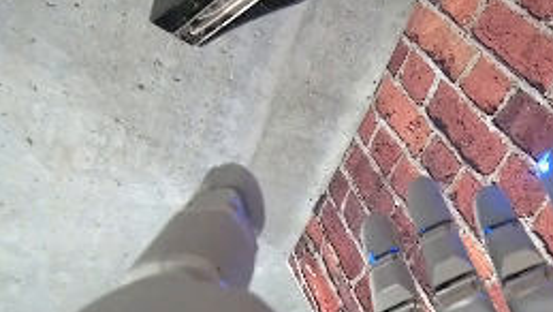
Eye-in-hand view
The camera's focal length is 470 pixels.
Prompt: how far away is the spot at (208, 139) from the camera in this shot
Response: 99.0 cm.

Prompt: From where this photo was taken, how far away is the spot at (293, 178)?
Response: 109.0 cm.

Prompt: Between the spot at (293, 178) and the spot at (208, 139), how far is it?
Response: 20.3 cm.

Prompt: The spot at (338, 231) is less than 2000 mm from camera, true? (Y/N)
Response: Y.

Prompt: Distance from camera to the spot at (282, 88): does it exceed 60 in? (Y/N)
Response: N.

